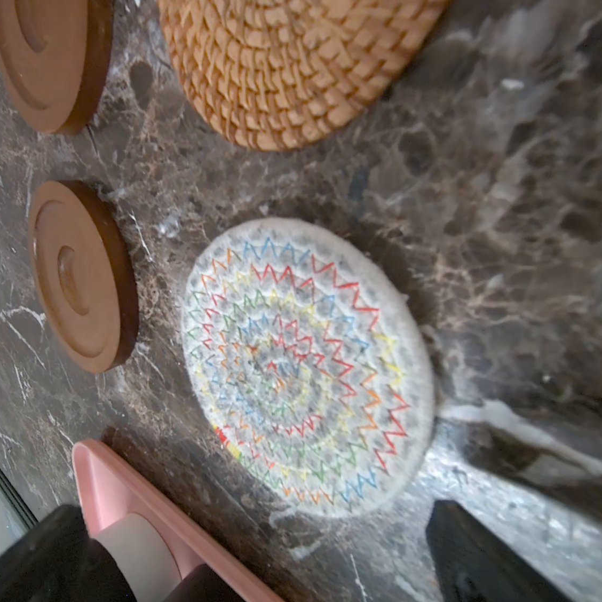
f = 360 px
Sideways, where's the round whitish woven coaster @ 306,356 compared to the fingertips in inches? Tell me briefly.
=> Should be 0.7 inches to the right.
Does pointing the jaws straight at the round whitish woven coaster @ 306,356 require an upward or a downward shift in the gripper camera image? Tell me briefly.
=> Up, in its own frame.
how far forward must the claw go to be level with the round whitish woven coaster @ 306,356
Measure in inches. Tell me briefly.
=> 1.7 inches ahead.
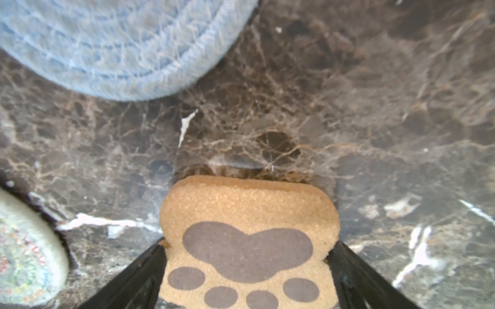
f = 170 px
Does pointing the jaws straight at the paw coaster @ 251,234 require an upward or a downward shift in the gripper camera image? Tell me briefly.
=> Up, in its own frame.
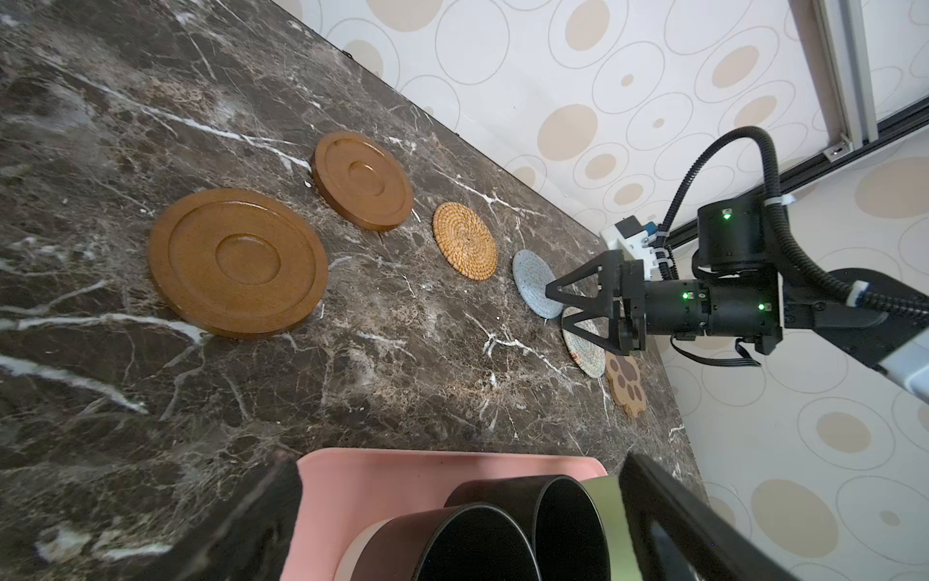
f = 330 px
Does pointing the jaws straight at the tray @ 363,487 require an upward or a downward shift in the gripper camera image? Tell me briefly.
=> Down, in its own frame.
